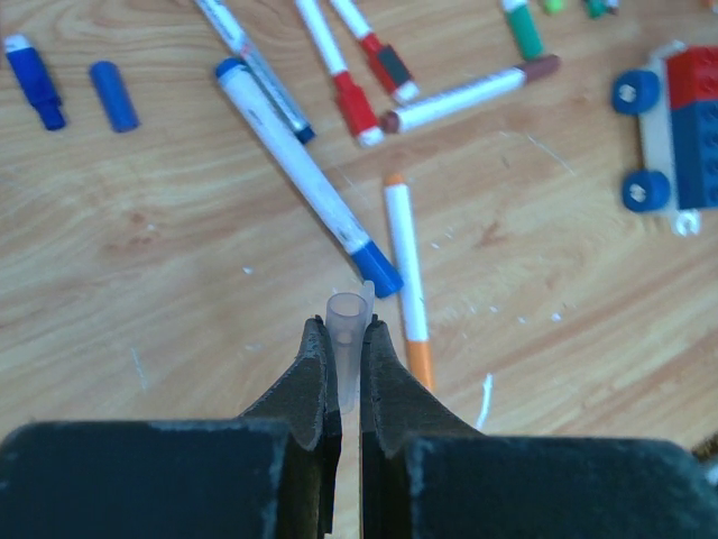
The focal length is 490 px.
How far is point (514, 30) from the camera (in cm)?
29.2
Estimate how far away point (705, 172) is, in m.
0.283
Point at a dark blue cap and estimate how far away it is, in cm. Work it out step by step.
Location: (104, 73)
Edge pixels: (100, 62), (127, 131)
Apparent size = √((127 - 100)² + (131 - 62)²) = 74 px
Actual size ≈ 3.2 cm
Distance = focal length · actual size / apparent size = 490 · 3.2 / 74 = 21.2 cm
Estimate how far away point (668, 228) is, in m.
0.336
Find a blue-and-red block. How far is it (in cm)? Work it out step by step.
Location: (702, 83)
Edge pixels: (699, 48), (713, 206)
Apparent size = √((713 - 699)² + (206 - 48)²) = 159 px
Actual size ≈ 9.2 cm
Distance = focal length · actual size / apparent size = 490 · 9.2 / 159 = 28.4 cm
